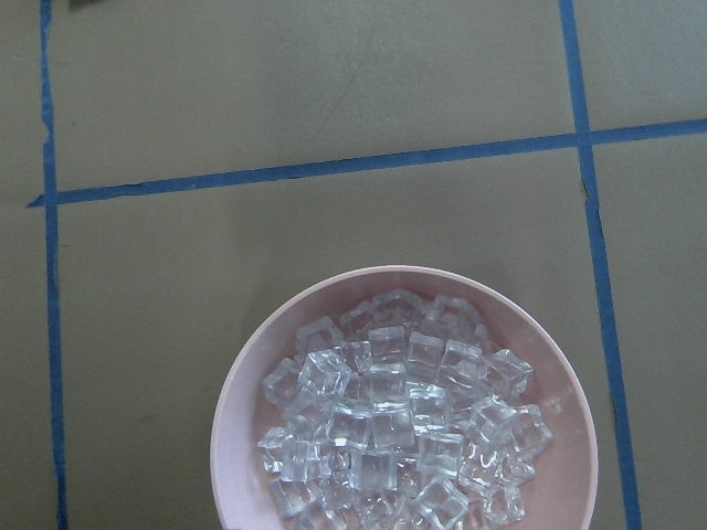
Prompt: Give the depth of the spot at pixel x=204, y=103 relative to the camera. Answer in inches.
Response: 15.5 inches.

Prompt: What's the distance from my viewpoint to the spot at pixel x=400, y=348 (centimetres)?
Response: Its depth is about 31.8 centimetres.

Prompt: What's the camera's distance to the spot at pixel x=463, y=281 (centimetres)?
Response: About 27.3 centimetres from the camera.

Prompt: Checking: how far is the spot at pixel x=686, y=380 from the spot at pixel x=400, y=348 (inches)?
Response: Estimated: 8.1 inches.

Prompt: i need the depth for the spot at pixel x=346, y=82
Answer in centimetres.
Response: It's about 38.8 centimetres away.

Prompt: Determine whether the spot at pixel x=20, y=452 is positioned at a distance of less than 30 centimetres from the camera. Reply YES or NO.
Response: NO

